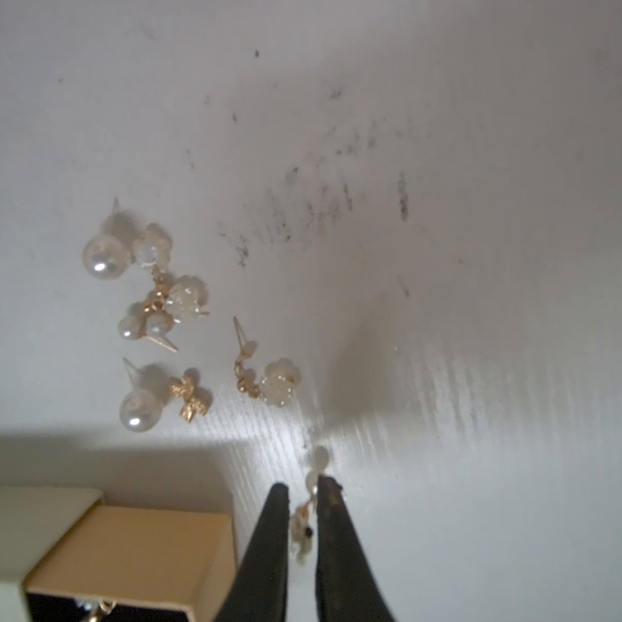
### Someone behind the camera has a finger on the single earring at (303, 526). Should I tell them to slide it left or right to reach the earrings at (163, 317)?
left

### Pushing the earrings at (163, 317) over toward the single earring at (303, 526): right or left, camera view?
right

